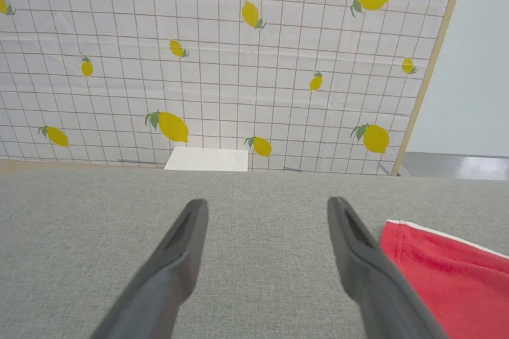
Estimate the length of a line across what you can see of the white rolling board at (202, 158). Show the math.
True size ≈ 21.6 cm
Opposite edges: (169, 158), (248, 160)
Apparent size = √((248 − 169)² + (160 − 158)²) = 79 px
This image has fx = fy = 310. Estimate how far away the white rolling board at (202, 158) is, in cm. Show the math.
Distance = focal length × true size / apparent size = 310 × 21.6 / 79 = 84.8 cm
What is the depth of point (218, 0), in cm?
68.8
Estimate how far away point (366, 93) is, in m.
0.81
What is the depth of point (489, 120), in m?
1.05
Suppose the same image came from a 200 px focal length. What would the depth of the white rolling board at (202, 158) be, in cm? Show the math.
Distance = focal length × true size / apparent size = 200 × 21.6 / 79 = 54.7 cm
